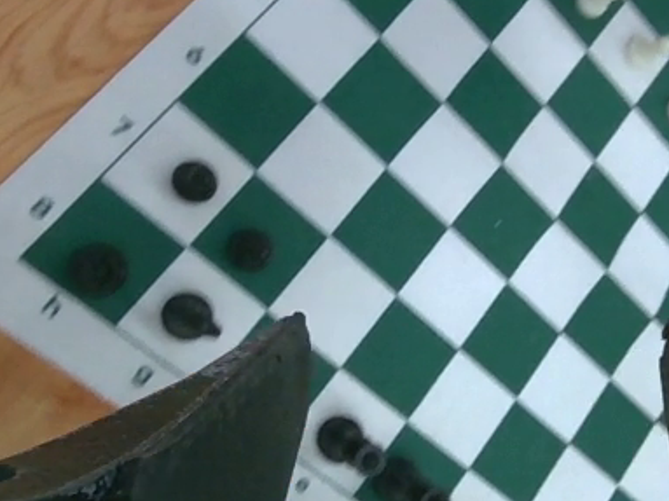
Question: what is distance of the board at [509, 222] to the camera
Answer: 32.7 cm

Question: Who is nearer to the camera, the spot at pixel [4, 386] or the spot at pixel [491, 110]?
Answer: The spot at pixel [4, 386]

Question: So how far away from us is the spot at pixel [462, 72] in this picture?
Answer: 32.1 cm

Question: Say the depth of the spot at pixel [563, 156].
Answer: 33.6 cm

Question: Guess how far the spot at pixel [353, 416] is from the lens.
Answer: 30.6 cm

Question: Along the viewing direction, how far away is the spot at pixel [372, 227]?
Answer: 30.9 cm

